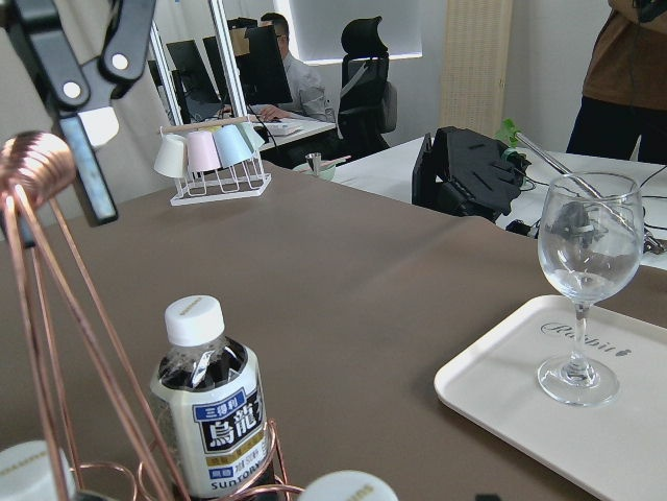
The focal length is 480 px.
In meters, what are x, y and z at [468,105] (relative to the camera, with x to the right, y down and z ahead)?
(0.759, -0.812, 2.738)

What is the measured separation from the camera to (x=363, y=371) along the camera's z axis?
1.709ft

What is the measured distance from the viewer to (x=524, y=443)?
0.403 m

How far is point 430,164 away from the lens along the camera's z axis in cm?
101.6

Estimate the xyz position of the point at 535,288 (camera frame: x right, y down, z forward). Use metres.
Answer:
(0.253, 0.050, 0.609)

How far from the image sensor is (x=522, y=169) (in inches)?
44.95

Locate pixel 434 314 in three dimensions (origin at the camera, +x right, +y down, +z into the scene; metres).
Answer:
(0.122, 0.081, 0.594)

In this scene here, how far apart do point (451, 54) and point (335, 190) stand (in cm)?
200.7

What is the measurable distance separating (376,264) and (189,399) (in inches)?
19.58

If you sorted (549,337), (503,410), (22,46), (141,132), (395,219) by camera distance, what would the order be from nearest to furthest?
(22,46), (503,410), (549,337), (395,219), (141,132)

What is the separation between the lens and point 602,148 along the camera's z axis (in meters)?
1.479

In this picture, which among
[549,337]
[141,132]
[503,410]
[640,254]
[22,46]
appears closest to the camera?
[22,46]

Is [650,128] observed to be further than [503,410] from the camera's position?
Yes

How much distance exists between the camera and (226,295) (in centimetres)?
71.9

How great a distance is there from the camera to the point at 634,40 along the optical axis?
51.23 inches

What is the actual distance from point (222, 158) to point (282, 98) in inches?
43.86

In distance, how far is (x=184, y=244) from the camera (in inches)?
36.63

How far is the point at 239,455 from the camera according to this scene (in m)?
0.275

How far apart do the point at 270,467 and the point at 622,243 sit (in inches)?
11.68

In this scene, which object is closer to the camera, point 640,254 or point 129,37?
point 129,37

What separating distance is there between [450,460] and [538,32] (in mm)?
2644

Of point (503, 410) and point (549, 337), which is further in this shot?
point (549, 337)

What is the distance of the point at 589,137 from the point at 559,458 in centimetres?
137.5
